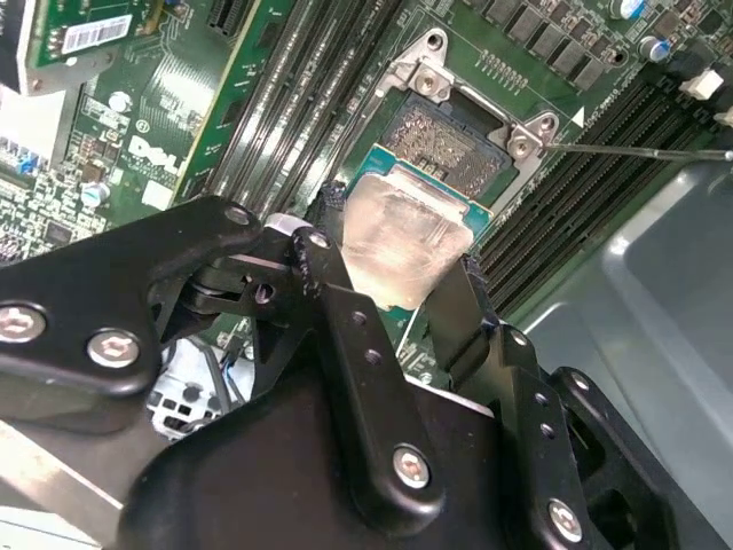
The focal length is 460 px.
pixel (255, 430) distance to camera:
6 cm.
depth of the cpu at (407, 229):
14 cm.
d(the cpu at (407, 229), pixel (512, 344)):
5 cm.
